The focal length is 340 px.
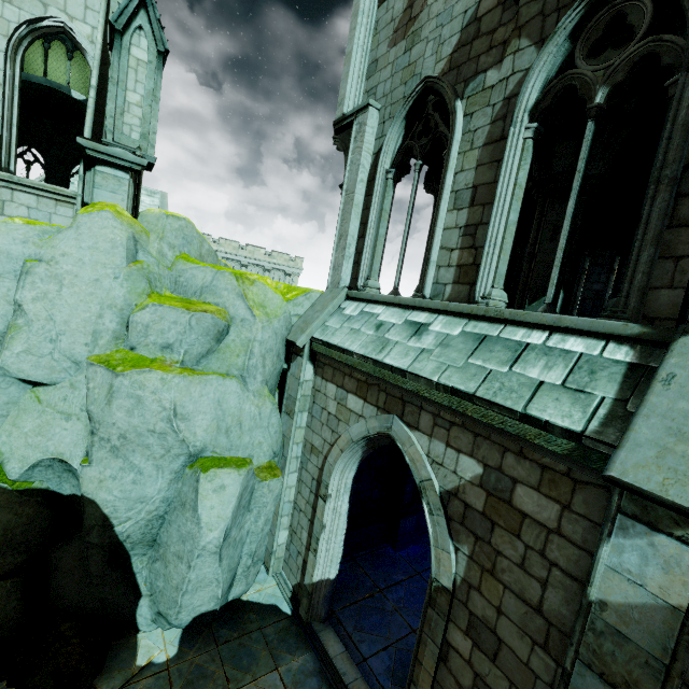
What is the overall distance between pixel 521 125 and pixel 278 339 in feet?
19.5

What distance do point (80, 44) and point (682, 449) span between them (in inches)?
634

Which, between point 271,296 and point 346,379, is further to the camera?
point 271,296

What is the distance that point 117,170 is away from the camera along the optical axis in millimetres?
7258

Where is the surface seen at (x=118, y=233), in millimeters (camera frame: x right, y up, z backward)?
(-4465, 2206, -6820)

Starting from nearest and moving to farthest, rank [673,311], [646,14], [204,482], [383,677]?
[673,311] → [646,14] → [204,482] → [383,677]

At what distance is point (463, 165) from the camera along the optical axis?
241 inches

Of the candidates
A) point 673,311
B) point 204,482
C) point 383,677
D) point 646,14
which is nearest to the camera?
point 673,311

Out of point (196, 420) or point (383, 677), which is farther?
point (383, 677)

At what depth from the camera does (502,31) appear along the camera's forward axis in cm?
568

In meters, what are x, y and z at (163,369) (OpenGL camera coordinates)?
(-3.19, -0.44, -6.06)

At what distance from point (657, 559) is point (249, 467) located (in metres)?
5.76

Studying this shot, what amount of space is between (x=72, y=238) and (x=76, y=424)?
11.6ft

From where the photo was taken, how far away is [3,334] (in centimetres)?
655

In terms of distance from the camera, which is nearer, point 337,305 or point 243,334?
point 243,334

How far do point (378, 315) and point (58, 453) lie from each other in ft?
21.7

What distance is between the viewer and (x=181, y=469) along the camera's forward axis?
6367 millimetres

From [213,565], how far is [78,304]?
5.53 metres

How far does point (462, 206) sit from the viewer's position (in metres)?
6.08

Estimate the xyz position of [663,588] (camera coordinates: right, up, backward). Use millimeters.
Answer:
(2666, -2036, -2877)

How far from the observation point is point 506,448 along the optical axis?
14.4 ft

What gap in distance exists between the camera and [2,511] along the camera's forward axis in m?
6.25

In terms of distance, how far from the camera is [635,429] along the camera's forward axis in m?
3.10
